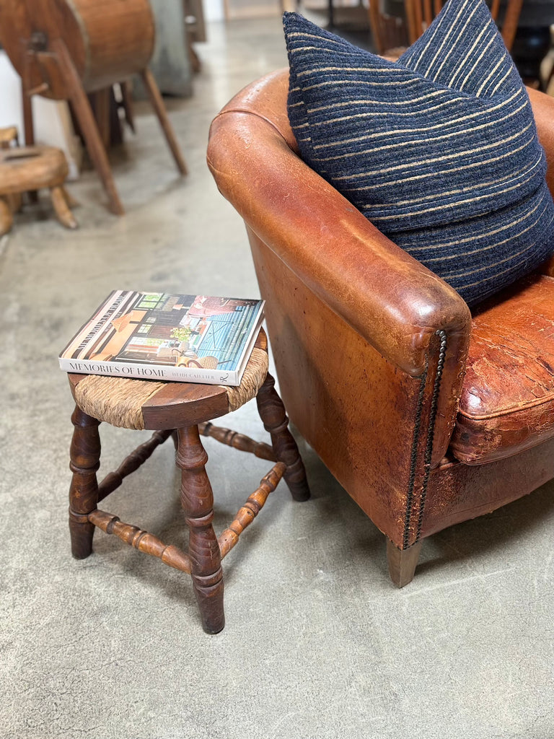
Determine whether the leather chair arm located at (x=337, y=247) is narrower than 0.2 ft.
No
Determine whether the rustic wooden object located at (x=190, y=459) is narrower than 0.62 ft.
No
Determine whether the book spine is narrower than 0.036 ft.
No
